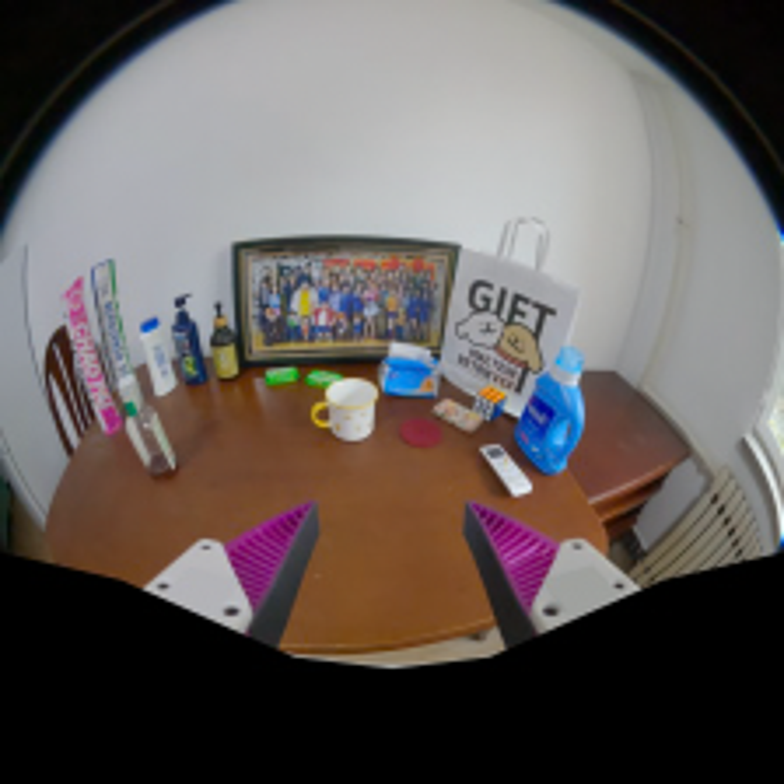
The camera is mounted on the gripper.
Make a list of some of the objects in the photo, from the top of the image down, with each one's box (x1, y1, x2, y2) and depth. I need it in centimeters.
1. white gift bag: [441, 217, 578, 416]; 62.8 cm
2. framed group photo: [231, 238, 458, 364]; 73.8 cm
3. dark blue pump bottle: [172, 294, 206, 385]; 60.3 cm
4. white bottle: [140, 318, 178, 396]; 61.2 cm
5. blue detergent bottle: [514, 346, 584, 476]; 51.9 cm
6. blue tissue pack: [378, 357, 441, 399]; 71.2 cm
7. green small box: [304, 371, 343, 388]; 72.4 cm
8. yellow-handled white mug: [312, 378, 378, 441]; 62.2 cm
9. colorful puzzle cube: [472, 385, 508, 420]; 65.8 cm
10. clear glass bottle: [126, 402, 175, 476]; 37.5 cm
11. red round coaster: [399, 420, 441, 448]; 62.4 cm
12. white remote control: [480, 444, 532, 497]; 52.3 cm

